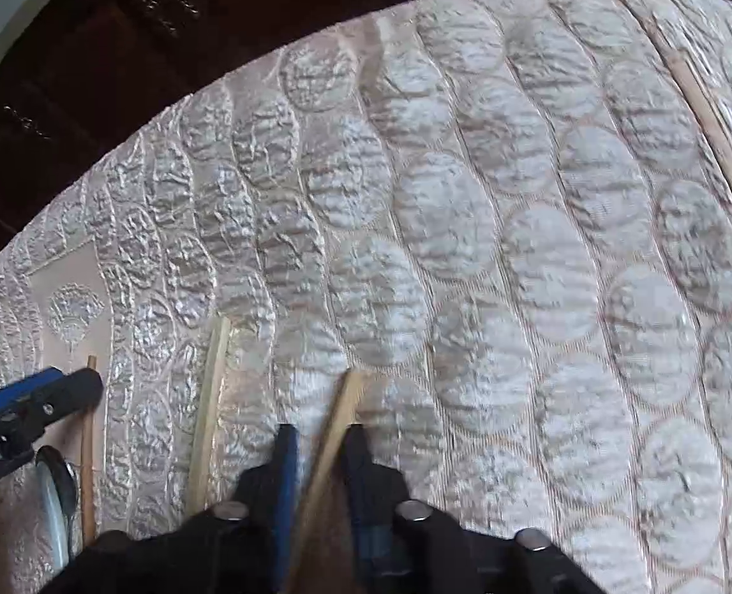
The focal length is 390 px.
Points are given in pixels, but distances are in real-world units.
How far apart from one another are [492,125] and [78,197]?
0.22m

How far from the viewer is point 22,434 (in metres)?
0.10

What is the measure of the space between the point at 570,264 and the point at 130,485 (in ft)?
0.63

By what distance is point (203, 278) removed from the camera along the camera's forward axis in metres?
0.16

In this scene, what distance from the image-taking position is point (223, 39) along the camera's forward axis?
562 mm

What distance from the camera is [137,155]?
0.541 ft

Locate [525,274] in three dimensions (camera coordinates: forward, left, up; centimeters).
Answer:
(11.3, -4.9, 0.8)

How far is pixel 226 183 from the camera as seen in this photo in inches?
5.94

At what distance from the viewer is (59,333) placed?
0.648 feet

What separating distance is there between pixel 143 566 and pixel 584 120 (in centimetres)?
17.1

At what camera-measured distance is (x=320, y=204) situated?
0.14 m

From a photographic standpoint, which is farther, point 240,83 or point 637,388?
point 240,83

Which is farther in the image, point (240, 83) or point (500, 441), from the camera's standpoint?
point (240, 83)

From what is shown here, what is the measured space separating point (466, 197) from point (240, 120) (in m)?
0.10

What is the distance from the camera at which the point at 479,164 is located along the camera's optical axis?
0.394 feet

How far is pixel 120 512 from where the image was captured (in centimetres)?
13.2

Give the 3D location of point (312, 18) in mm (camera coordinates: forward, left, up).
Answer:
(558, 74, 493)

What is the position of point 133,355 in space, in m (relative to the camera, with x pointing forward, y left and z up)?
(0.165, 0.112, -0.027)

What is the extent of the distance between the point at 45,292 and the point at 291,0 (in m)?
0.61

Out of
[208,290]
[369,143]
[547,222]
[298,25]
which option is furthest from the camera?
[298,25]

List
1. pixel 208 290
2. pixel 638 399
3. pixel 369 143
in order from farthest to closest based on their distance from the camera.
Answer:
1. pixel 208 290
2. pixel 369 143
3. pixel 638 399

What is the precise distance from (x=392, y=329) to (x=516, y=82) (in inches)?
3.81

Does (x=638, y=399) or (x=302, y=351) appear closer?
(x=638, y=399)
